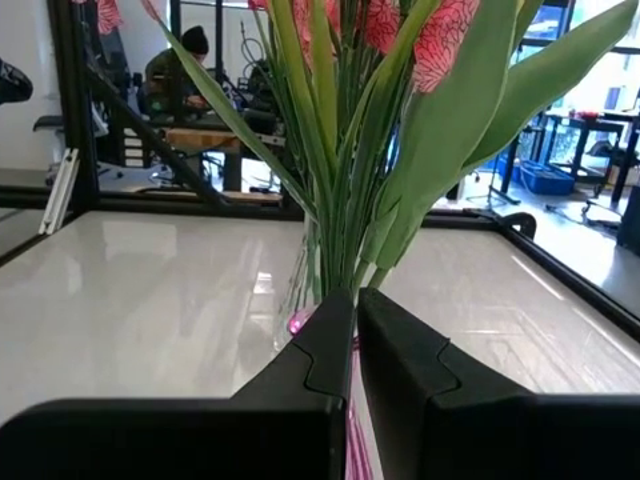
Operator: Would you say the point at 71,368 is behind the point at 100,86, depth-wise, from the camera's view? True or false?
Robot: False.
Operator: camera to the point at 416,360 distance pls
(in mm) Use a full sentence.
Robot: The estimated depth of the point at 416,360 from the camera is 68 mm.
Operator: What's the depth of the point at 39,252 in this frame? (in mm) Use a full sentence.
Robot: The range from the camera to the point at 39,252 is 592 mm.
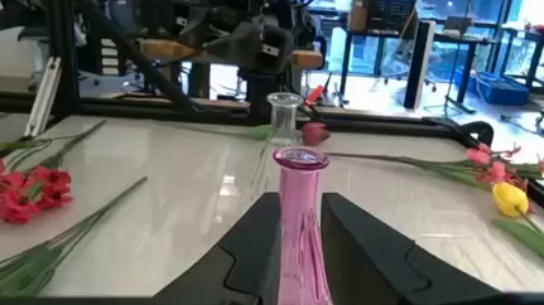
Operator: Would you say the point at 475,87 is behind the point at 446,282, depth-wise, from the camera's view? True or false?
Robot: True.
Operator: camera to the point at 193,192 distance pls
(in mm) Use a full sentence.
Robot: The estimated depth of the point at 193,192 from the camera is 523 mm.
Operator: What's the depth of the point at 438,264 in this frame? (in mm) Use a full sentence.
Robot: The range from the camera to the point at 438,264 is 68 mm.
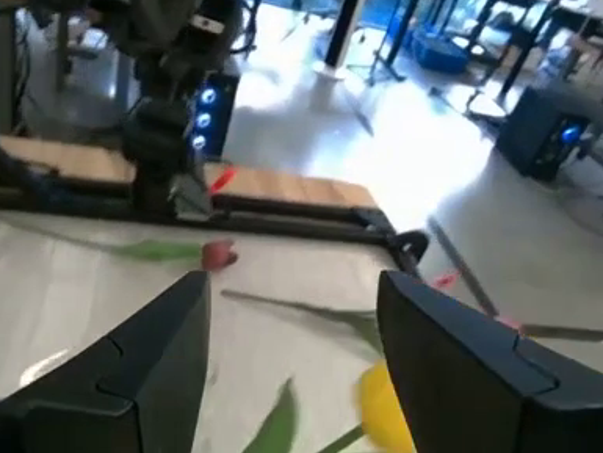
Operator: Would you say the point at 61,215 is behind the point at 296,43, depth-wise, from the camera's view? True or false?
Robot: False.
Operator: camera to the point at 315,148 distance pls
(in mm) Use a full sentence.
Robot: The estimated depth of the point at 315,148 from the camera is 3196 mm.
Operator: What's the depth of the point at 299,424 in this frame? (in mm) Use a full sentence.
Robot: The range from the camera to the point at 299,424 is 518 mm.
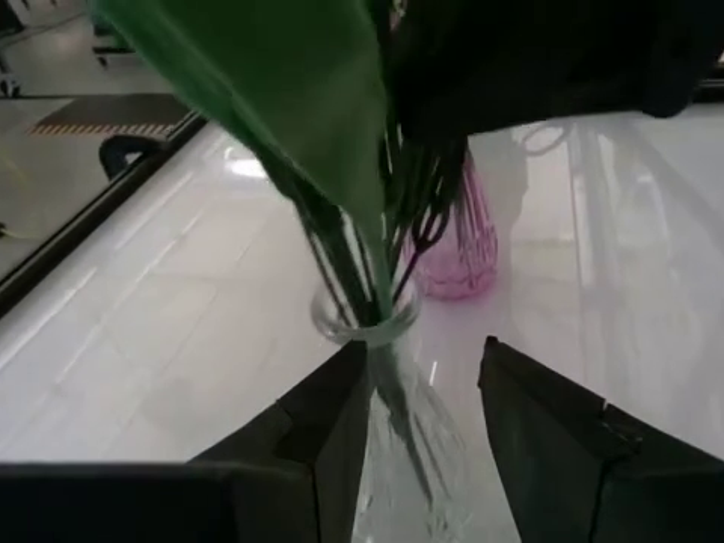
Operator: Would you say the point at 472,481 is behind the point at 341,150, depth-wise, from the camera's view? True or false?
Robot: True.
Operator: camera to the point at 359,207 distance pls
(in mm) Use a full sentence.
Robot: The estimated depth of the point at 359,207 from the camera is 93 mm.
Operator: What's the depth of the point at 513,506 in this frame? (in mm) Use a full sentence.
Robot: The range from the camera to the point at 513,506 is 84 mm.
